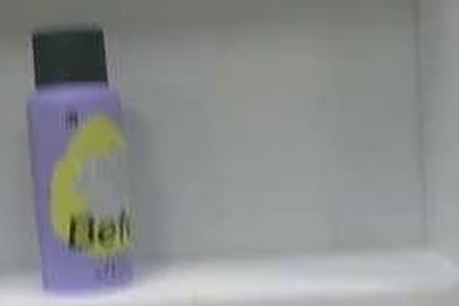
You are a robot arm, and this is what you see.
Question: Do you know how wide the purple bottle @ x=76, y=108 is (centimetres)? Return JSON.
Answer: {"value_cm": 4.2}

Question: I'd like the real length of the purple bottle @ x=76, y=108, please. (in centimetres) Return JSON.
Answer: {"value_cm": 12.0}

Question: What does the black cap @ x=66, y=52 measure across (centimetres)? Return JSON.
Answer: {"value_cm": 3.2}

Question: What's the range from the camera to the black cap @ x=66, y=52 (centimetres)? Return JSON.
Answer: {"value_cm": 35.5}

